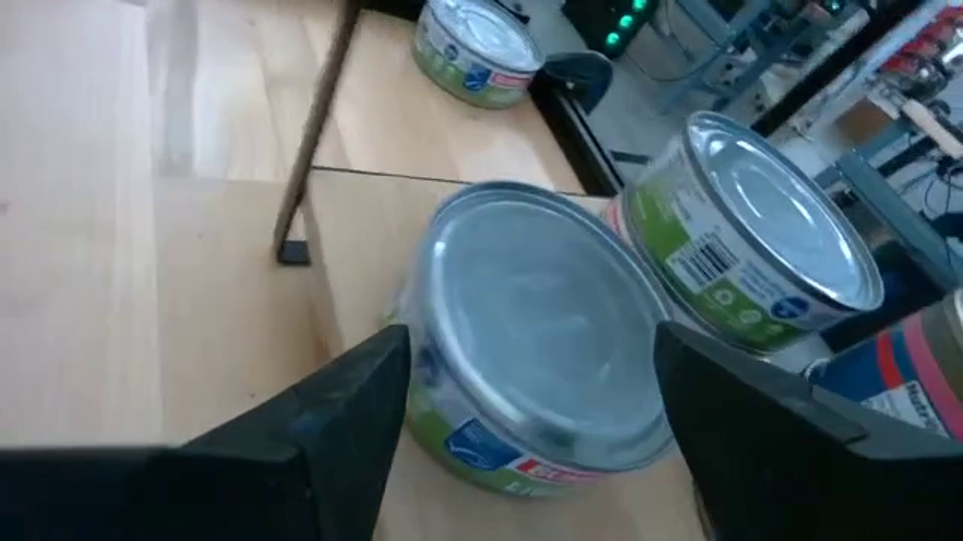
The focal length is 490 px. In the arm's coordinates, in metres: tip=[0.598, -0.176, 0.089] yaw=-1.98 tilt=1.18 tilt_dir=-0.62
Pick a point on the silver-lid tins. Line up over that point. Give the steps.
Silver-lid tins: at (754, 239)
Where the gripper would land: (514, 367)
Error right in the image ≈ 0.063 m
Error up in the image ≈ 0.043 m
Image right, in the arm's axes = (cos(yaw), sin(yaw)) = (cos(-1.98), sin(-1.98)) = (-0.398, -0.917)
Image up, in the arm's axes = (-sin(yaw), cos(yaw)) = (0.917, -0.398)
Move = error right × image right + error up × image up = 0.063 × (-0.398, -0.917) + 0.043 × (0.917, -0.398) = (0.014, -0.075) m
Goal = tip + move = (0.598, -0.176) + (0.014, -0.075) = (0.612, -0.251) m
Length of the move = √(0.014² + (-0.075)²) = 0.076 m
Lined up to begin with (within 0.02 m)? 0.076 ≥ 0.02, so no
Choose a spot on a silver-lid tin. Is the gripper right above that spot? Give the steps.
Silver-lid tin: at (536, 353)
Where the gripper would land: (514, 367)
Error right in the image ≈ 0.006 m
Error up in the image ≈ 0.006 m
Image right, in the arm's axes = (cos(yaw), sin(yaw)) = (cos(-1.98), sin(-1.98)) = (-0.398, -0.917)
Image up, in the arm's axes = (-sin(yaw), cos(yaw)) = (0.917, -0.398)
Move = error right × image right + error up × image up = 0.006 × (-0.398, -0.917) + 0.006 × (0.917, -0.398) = (0.003, -0.008) m
Goal = tip + move = (0.598, -0.176) + (0.003, -0.008) = (0.601, -0.184) m
Length of the move = √(0.003² + (-0.008)²) = 0.009 m
Lined up (within 0.02 m)? 0.009 < 0.02, so yes
